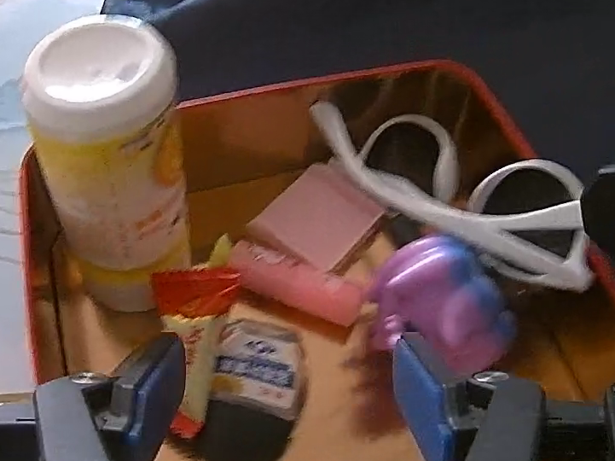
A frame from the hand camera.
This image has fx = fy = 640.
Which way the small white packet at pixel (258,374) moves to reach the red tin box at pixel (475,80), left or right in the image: right.
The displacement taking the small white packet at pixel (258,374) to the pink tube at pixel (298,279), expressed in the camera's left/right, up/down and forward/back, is 14 millimetres to the right, 29 millimetres up and 26 millimetres forward.
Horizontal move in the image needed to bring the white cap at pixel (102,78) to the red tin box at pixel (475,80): right.
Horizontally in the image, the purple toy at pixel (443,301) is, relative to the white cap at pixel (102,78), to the right.
